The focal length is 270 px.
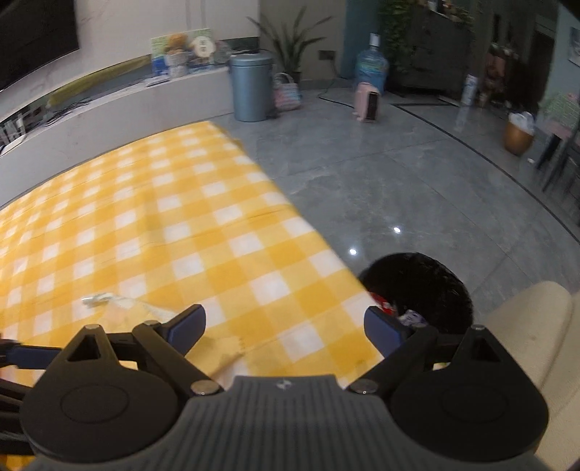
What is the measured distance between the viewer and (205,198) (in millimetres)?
324

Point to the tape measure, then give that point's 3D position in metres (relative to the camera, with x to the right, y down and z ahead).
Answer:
(98, 299), at (-0.188, 0.055, 0.219)

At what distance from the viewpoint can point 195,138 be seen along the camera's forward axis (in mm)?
442

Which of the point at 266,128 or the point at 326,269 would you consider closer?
the point at 326,269

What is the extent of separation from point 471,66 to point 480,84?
24.54 inches

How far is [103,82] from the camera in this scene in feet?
3.984

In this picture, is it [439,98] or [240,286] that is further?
[439,98]

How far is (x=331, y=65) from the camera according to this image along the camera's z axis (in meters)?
1.945

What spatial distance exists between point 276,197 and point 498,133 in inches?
110.54

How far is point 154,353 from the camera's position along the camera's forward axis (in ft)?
0.229

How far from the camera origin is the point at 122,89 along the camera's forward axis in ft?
4.230

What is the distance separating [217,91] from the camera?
57.05 inches

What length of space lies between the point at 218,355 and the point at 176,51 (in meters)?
1.754

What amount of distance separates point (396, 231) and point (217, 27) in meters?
1.693

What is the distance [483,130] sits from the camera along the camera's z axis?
184.0cm

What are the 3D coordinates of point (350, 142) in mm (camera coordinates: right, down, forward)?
(338, -537, 1330)

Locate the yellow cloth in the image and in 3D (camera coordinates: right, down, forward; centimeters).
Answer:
[217, 348], at (-5.4, 8.2, 19.9)

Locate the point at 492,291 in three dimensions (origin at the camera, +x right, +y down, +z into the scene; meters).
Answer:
(0.688, 0.156, 0.702)

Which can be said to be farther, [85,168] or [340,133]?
[340,133]
